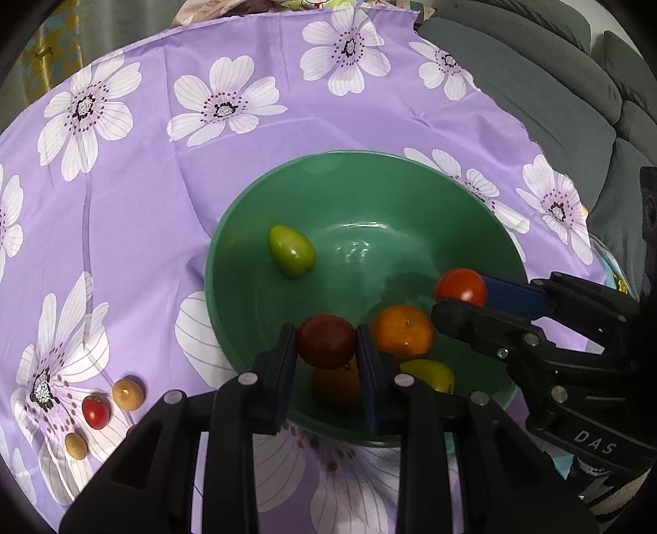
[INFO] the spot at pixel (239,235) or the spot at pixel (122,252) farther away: The spot at pixel (122,252).
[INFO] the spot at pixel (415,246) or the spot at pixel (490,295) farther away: The spot at pixel (415,246).
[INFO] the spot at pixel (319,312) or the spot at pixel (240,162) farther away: The spot at pixel (240,162).
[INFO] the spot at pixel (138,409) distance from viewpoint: 13.1cm.
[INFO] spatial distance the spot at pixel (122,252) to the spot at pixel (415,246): 30.7cm.
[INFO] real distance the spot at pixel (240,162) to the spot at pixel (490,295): 30.7cm.
